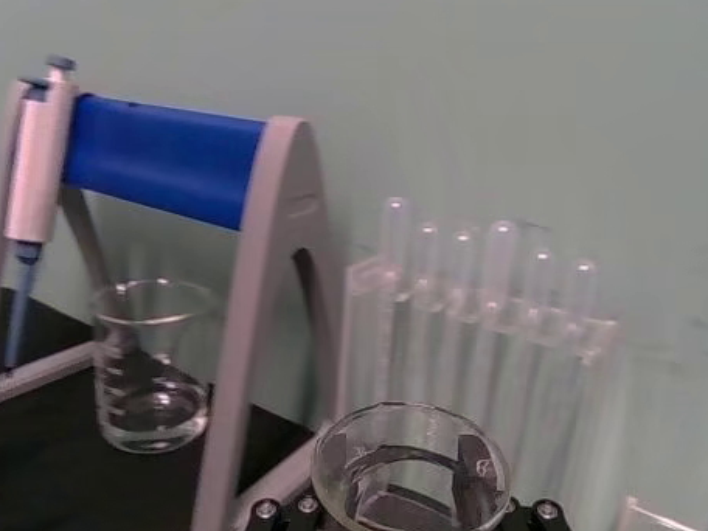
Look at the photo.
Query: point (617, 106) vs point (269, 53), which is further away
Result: point (269, 53)
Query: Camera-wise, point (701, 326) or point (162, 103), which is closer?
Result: point (701, 326)
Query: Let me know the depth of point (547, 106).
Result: 35.3 cm
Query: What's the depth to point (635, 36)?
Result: 31.7 cm
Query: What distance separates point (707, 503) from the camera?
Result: 35.3 cm
